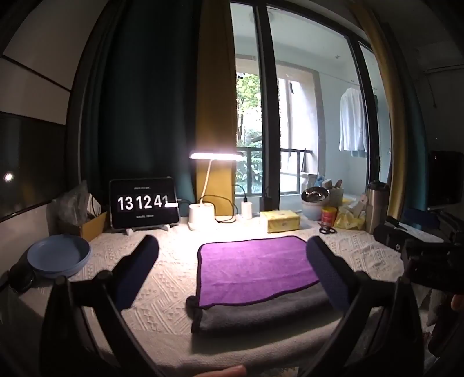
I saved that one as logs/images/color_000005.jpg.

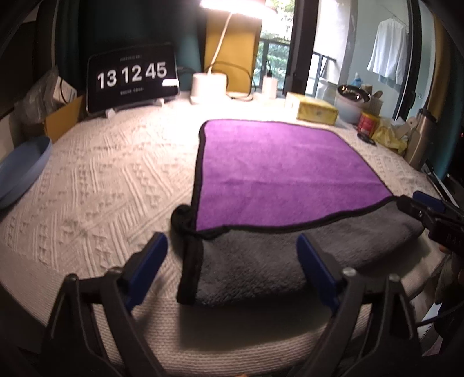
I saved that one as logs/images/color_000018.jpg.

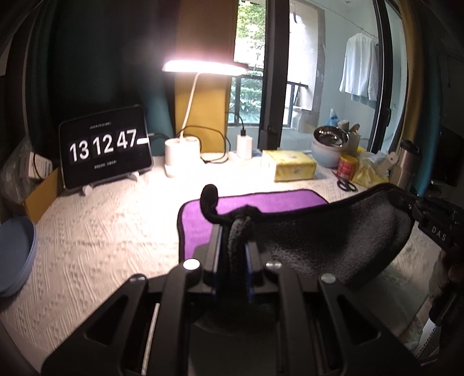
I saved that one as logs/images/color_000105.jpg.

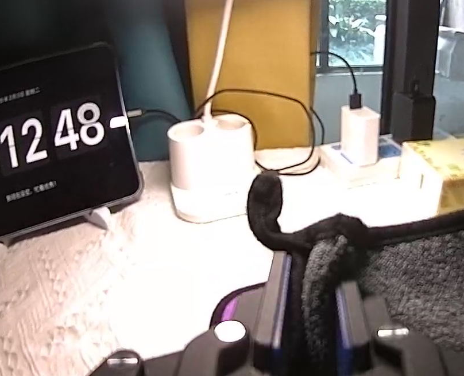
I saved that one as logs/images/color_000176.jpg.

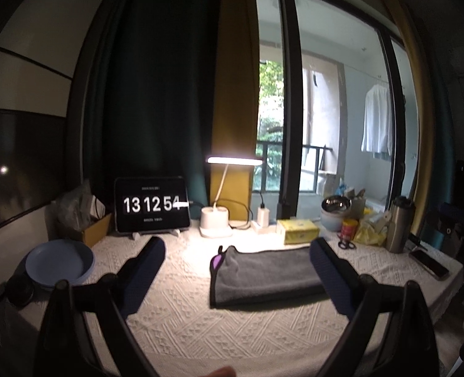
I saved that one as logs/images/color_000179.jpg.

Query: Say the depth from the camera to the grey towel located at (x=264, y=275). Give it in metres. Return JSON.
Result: {"estimate_m": 0.383}
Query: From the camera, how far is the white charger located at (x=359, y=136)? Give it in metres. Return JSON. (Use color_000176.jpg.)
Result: {"estimate_m": 0.352}
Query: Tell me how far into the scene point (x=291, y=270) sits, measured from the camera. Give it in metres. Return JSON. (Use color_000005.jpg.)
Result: {"estimate_m": 0.335}
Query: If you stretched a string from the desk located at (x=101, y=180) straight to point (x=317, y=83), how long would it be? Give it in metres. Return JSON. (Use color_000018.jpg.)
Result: {"estimate_m": 2.586}
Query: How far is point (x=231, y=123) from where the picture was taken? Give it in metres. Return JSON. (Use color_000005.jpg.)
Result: {"estimate_m": 0.606}
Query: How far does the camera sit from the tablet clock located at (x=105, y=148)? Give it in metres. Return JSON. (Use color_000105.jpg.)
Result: {"estimate_m": 0.354}
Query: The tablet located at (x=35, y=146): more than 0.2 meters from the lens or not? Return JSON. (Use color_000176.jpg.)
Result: {"estimate": true}
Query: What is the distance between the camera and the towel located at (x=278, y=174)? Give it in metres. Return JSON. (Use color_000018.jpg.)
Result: {"estimate_m": 0.207}
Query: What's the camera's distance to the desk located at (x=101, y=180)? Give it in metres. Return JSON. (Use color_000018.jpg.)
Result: {"estimate_m": 0.177}
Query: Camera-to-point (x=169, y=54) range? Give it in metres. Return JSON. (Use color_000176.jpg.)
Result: {"estimate_m": 0.369}
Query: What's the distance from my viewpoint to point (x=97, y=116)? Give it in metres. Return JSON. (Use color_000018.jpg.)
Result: {"estimate_m": 0.336}
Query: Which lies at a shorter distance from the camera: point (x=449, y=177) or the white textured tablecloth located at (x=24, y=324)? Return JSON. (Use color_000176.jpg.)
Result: {"estimate": "white textured tablecloth located at (x=24, y=324)"}
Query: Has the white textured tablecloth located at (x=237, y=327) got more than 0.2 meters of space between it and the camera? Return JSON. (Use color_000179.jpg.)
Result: {"estimate": true}
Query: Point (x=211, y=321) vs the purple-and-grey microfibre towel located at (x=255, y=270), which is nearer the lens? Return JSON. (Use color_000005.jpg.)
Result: {"estimate": "point (x=211, y=321)"}
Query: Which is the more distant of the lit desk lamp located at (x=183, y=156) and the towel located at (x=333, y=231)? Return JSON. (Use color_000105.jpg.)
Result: {"estimate": "lit desk lamp"}
